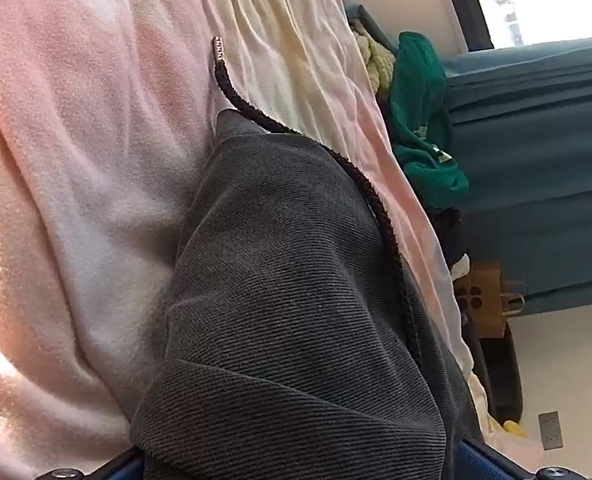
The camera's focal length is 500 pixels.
**Question:** Tell me how far it is between the surface at (227, 349) and the surface at (134, 65). (in metres)
**Answer:** ~0.15 m

**Question:** Judging from the image, how far is the surface at (443, 34) from the surface at (539, 434)? (in metres)
**Answer:** ~1.64 m

**Question:** Is it the case that the surface at (443, 34) lies farther from the camera than the surface at (227, 349)? Reply YES or NO.
**Answer:** YES

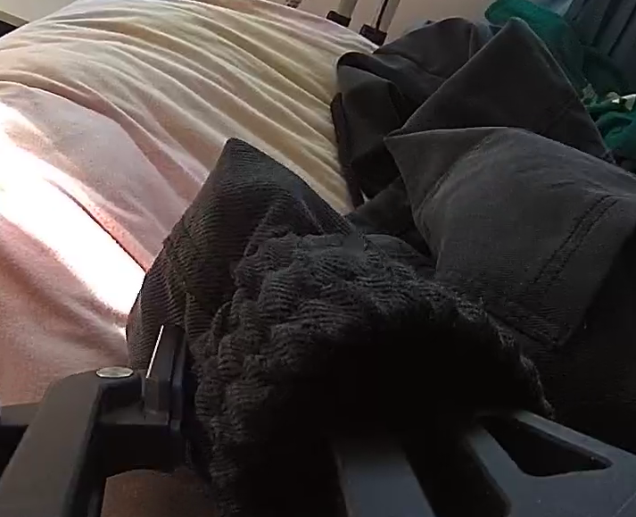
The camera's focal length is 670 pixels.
**Question:** Tell me how far it is between the surface at (36, 215) and the surface at (197, 41). (in metres)
**Answer:** ~0.32 m

**Question:** Judging from the image, how far is the surface at (13, 381) from the surface at (18, 268)? (in metres)
**Answer:** ~0.05 m

**Question:** Is it the case that the surface at (381, 11) lies farther from the camera than the surface at (13, 381)? Reply YES or NO.
**Answer:** YES

